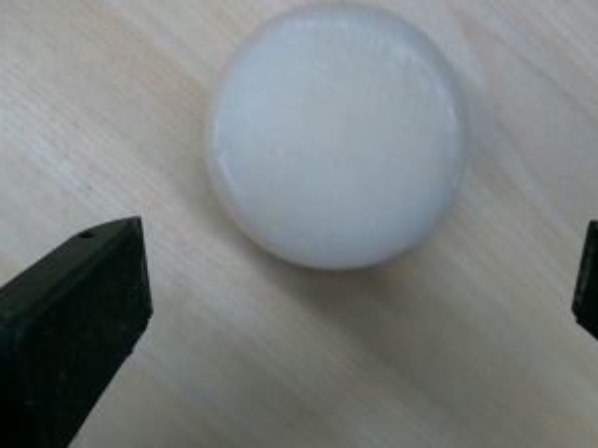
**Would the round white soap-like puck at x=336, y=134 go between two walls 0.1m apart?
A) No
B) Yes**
B

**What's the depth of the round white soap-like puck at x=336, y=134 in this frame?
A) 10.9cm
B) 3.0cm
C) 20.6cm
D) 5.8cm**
A

